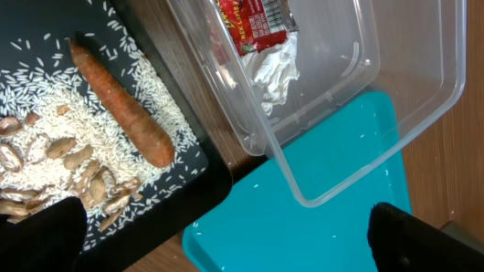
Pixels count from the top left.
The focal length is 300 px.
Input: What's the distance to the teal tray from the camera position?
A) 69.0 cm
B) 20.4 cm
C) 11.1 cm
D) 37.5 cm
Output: D)
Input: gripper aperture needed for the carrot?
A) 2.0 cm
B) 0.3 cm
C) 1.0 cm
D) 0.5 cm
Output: A)
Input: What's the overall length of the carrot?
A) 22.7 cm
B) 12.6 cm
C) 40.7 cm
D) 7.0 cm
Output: B)
